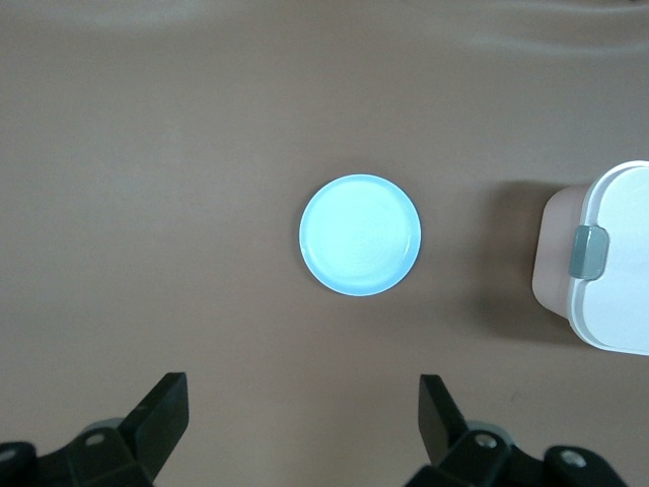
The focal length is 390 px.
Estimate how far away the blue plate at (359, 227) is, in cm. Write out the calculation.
Physical size ≈ 18.7 cm
Opposite edges: (299, 235), (420, 235)
Apparent size = 420 − 299 = 121 px
Distance from the camera = focal length × physical size / apparent size = 390 × 18.7 / 121 = 60.3 cm
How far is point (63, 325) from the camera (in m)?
0.614
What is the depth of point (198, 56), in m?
0.588
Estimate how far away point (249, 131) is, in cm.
60.0
